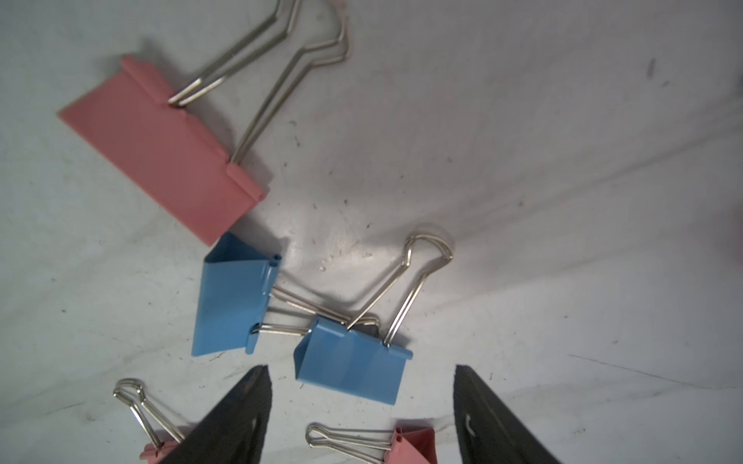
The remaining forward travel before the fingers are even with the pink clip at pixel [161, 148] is 21mm.
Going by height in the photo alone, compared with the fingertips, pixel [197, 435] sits lower.
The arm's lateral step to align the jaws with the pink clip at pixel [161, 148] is 64mm left.
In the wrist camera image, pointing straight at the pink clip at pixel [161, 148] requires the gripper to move up.
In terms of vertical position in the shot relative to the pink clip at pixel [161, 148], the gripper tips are further down.
